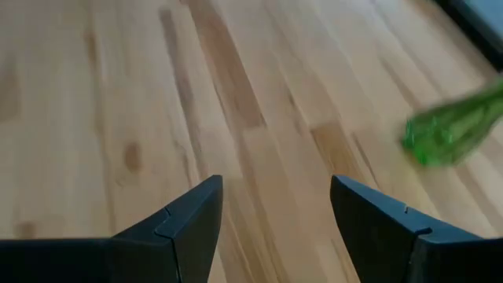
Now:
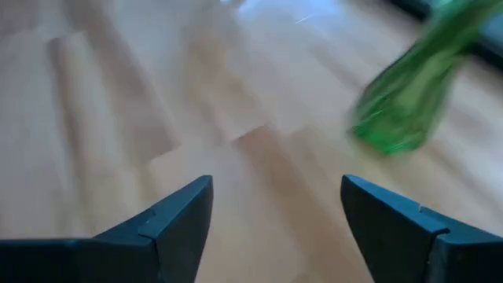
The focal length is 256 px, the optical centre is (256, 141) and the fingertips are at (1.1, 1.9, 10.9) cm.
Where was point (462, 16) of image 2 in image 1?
out of view
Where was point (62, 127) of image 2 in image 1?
[175, 90]
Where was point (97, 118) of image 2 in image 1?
[202, 89]
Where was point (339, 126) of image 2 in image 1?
[392, 135]
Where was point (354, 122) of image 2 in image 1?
[405, 134]
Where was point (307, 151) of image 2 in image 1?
[361, 152]
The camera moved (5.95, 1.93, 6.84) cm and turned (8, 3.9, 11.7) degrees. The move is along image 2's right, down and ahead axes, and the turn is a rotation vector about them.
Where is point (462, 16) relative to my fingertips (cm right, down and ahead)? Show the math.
Match in image 1: out of view, so can't triangulate
Estimated depth ≈ 13.9 cm
Right of the camera ≈ 11.3 cm
Down from the camera ≈ -6.9 cm
From the fingertips = (right, down, depth) - fingertips = (11.3, -6.9, 13.9) - (1.1, 1.9, 10.9) = (10.2, -8.8, 3.0) cm
If I closed now, would that point be between the fingertips? no
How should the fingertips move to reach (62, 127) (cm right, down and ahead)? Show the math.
Match in image 1: (175, 90)
Lens distortion: small
With the camera's turn undone = (175, 90) rotated by (-8, -3.9, -11.7) degrees = (152, 145)
Parallax in x = 152 - 62 = 90 px
Pixels from centre = 152 - 256 = -104 px
Depth = (focal length * move right - pixels from centre * move ahead) / parallax = (256 * 5.95 - (-104) * 6.84) / 90 = (1523.2 - (-711.36)) / 90 = 2234.56 / 90 = 24.8 cm
Right of the camera ≈ -19.1 cm
Down from the camera ≈ -1.4 cm
From the fingertips = (right, down, depth) - fingertips = (-19.1, -1.4, 24.8) - (1.1, 1.9, 10.9) = (-20.2, -3.3, 13.9) cm
If I closed now, would that point be between the fingertips? no
